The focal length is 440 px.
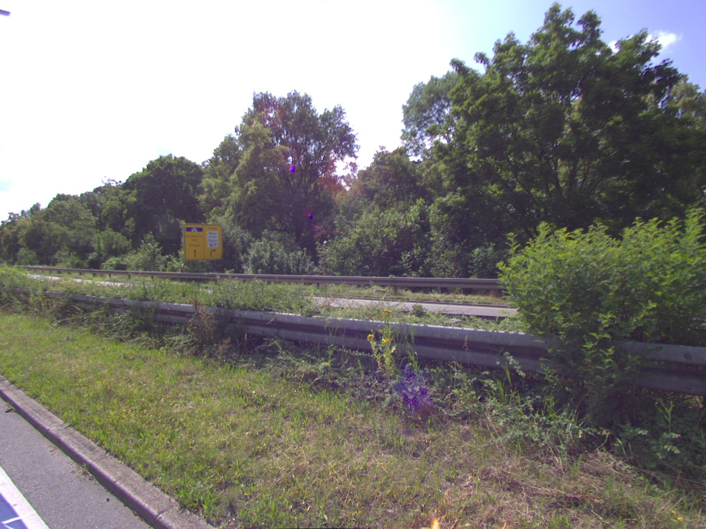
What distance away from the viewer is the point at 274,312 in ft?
17.2

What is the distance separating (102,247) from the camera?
163 ft

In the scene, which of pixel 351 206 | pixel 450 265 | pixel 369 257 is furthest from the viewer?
pixel 351 206

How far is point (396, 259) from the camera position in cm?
2224

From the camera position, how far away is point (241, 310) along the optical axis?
5508 millimetres

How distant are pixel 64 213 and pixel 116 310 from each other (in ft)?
252

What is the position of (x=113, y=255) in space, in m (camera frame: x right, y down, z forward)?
(-27.62, -0.95, 49.00)

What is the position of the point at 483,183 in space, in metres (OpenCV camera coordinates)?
(5.01, -3.05, 17.32)

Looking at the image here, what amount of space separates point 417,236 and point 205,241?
559 inches

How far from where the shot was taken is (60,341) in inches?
292

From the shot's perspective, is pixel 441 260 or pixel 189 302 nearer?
pixel 189 302

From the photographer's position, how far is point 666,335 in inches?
113

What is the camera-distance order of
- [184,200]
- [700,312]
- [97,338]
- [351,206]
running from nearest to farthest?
1. [700,312]
2. [97,338]
3. [351,206]
4. [184,200]

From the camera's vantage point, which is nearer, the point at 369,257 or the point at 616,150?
the point at 616,150

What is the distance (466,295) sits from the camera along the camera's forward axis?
57.0 ft

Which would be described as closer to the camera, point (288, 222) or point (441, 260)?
point (441, 260)

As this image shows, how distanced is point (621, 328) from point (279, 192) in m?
35.8

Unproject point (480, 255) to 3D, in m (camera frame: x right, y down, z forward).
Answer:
(4.61, -0.31, 16.39)

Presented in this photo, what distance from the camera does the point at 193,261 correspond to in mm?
27109

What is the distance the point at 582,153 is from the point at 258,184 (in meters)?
23.6

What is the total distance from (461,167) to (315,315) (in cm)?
1331

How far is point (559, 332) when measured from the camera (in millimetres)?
8581

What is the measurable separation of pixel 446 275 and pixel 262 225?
1993 cm
